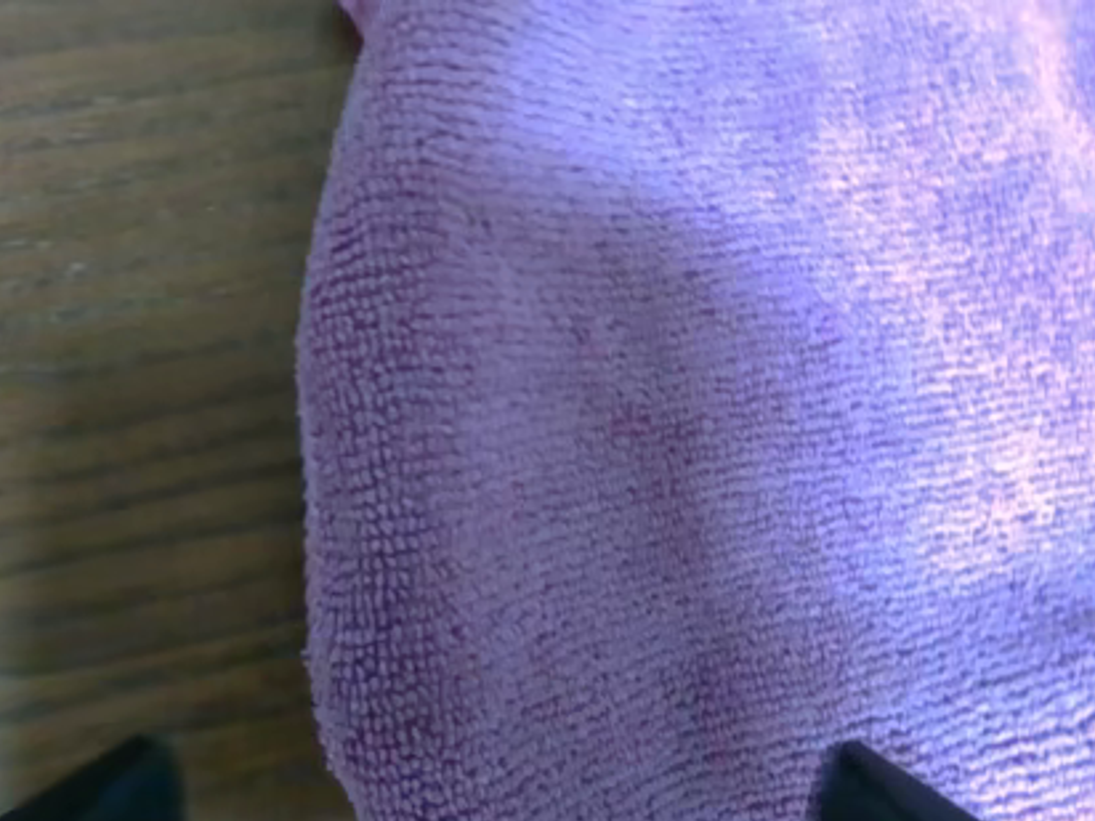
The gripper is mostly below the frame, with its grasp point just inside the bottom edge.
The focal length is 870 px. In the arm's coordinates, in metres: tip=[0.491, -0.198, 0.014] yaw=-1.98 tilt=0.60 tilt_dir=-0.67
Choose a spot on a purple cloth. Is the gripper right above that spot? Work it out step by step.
Purple cloth: at (814, 346)
Spot straight below the gripper: (478, 783)
Error right in the image ≈ 0.048 m
Error up in the image ≈ 0.056 m
Image right, in the arm's axes = (cos(yaw), sin(yaw)) = (cos(-1.98), sin(-1.98)) = (-0.398, -0.917)
Image up, in the arm's axes = (-sin(yaw), cos(yaw)) = (0.917, -0.398)
Move = error right · image right + error up · image up = 0.048 · (-0.398, -0.917) + 0.056 · (0.917, -0.398) = (0.032, -0.066) m
Target = tip + move = (0.491, -0.198) + (0.032, -0.066) = (0.523, -0.264) m
Length of the move = √(0.032² + (-0.066)²) = 0.073 m
Lined up (within 0.02 m)? 0.073 ≥ 0.02, so no
